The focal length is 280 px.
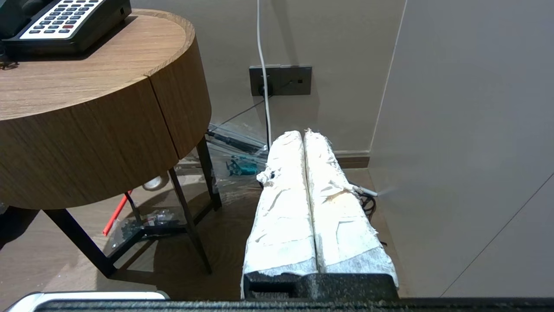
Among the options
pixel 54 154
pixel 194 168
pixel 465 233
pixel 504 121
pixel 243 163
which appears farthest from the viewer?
pixel 194 168

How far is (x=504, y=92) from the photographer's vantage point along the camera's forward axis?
0.376 m

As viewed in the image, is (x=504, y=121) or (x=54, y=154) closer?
(x=54, y=154)

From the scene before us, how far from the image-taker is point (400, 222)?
75.3 centimetres

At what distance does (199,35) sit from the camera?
70.4 centimetres

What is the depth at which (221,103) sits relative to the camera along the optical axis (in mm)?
854

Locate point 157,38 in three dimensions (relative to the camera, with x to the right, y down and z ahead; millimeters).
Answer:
(-189, -192, 438)

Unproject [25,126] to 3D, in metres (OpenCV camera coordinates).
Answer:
(-0.275, -0.036, 0.303)

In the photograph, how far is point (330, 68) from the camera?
76.9cm

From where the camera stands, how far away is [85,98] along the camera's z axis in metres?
0.321

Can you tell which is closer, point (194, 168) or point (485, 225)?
point (485, 225)

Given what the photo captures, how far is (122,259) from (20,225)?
1.320ft

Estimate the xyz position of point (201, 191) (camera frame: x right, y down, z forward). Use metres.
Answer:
(-0.262, 0.113, 0.978)

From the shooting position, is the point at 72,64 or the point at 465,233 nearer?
the point at 72,64

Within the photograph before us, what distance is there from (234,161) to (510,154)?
2.217ft

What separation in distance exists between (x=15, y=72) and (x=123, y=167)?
0.627 ft

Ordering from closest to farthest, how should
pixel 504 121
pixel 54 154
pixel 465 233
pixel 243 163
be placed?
pixel 54 154 → pixel 504 121 → pixel 465 233 → pixel 243 163

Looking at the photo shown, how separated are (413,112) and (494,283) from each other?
0.375m

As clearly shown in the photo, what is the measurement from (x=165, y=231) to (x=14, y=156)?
1.811ft

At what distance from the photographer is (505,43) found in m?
0.371

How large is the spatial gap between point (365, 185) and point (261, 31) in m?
0.611

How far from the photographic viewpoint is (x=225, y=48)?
0.730m

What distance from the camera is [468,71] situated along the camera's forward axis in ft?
1.472
